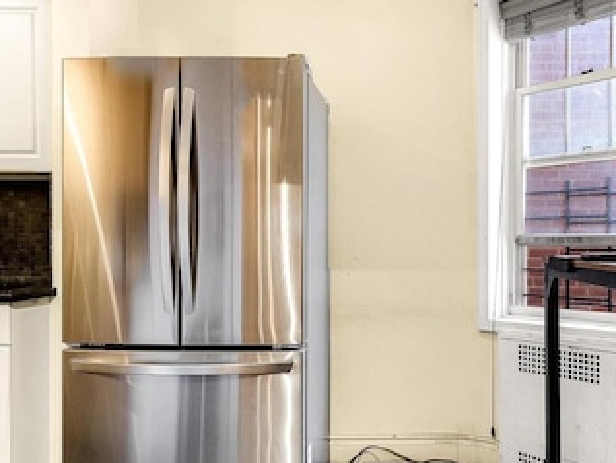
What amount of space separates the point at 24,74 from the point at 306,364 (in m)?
1.67

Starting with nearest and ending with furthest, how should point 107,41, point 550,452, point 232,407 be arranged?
point 550,452 → point 232,407 → point 107,41

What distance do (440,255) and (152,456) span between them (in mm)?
1568

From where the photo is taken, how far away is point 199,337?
2623 mm

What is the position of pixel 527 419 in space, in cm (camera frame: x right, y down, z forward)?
(97, 83, 304)

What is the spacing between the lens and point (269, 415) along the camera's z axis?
8.51ft

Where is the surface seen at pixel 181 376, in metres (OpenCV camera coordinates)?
(-0.45, 0.52, 2.61)

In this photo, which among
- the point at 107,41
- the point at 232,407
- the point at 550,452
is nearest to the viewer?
the point at 550,452

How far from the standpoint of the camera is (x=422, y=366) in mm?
3374

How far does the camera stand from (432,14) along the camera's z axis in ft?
11.1

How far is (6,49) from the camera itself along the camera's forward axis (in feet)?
10.1

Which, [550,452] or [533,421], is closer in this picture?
[550,452]

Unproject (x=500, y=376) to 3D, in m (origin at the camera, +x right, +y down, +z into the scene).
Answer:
(0.88, 0.67, 3.19)

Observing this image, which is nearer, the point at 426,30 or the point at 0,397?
the point at 0,397

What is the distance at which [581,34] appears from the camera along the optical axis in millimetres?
3038

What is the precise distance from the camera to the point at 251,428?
2.60 metres

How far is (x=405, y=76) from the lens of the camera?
339cm

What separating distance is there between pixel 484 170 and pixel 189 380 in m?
1.63

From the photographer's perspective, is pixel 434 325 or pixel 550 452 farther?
pixel 434 325

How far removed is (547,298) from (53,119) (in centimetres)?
212

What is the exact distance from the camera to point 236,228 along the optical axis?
261 cm

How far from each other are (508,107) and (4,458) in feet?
8.40

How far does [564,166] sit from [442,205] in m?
0.59
